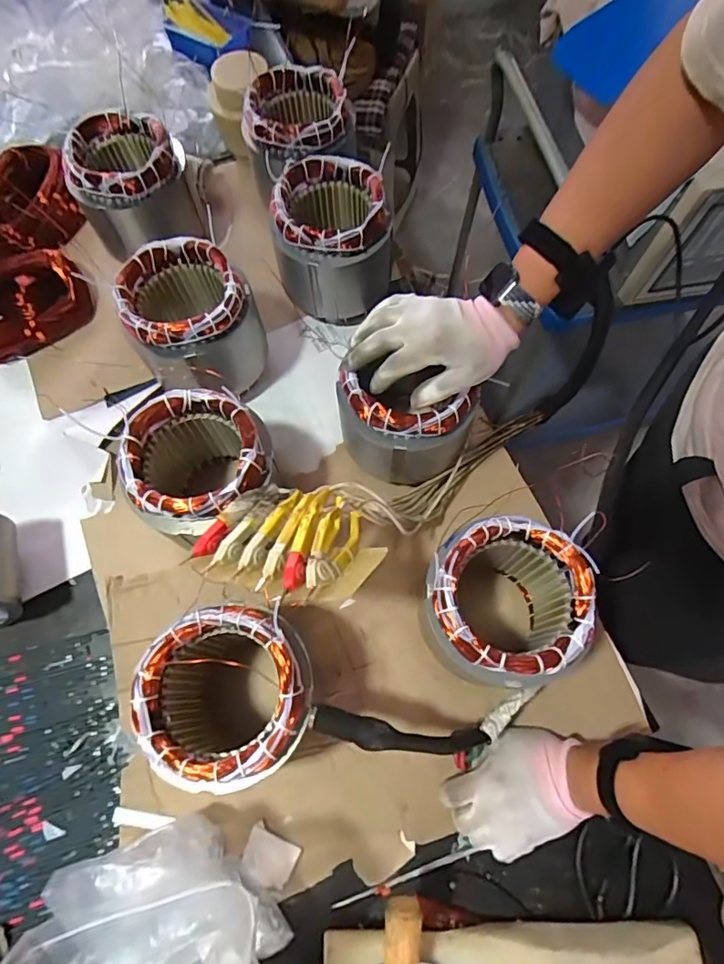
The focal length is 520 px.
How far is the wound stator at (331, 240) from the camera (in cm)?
69.7
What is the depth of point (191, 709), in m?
0.428
